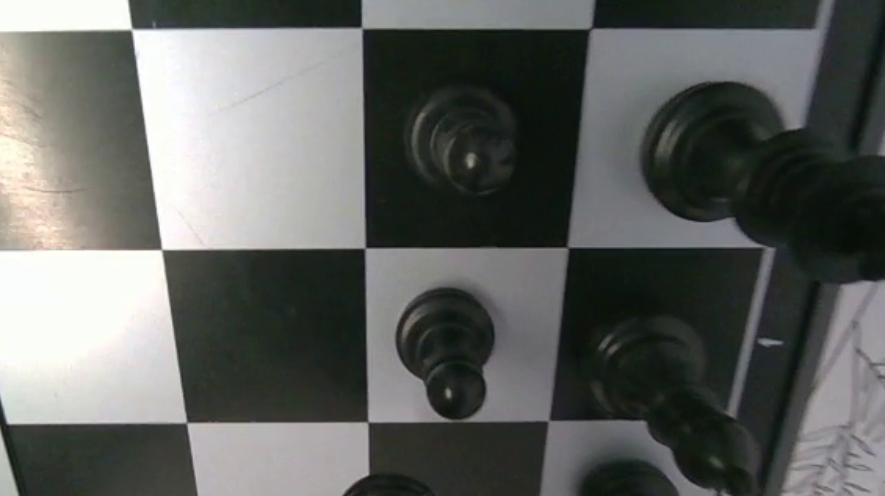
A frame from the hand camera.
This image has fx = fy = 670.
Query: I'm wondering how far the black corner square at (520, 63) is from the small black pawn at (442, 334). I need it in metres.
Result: 0.040 m
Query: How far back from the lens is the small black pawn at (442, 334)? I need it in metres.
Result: 0.101 m
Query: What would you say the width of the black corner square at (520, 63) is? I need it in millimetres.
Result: 31 mm
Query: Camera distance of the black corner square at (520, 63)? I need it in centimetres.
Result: 9.4 cm
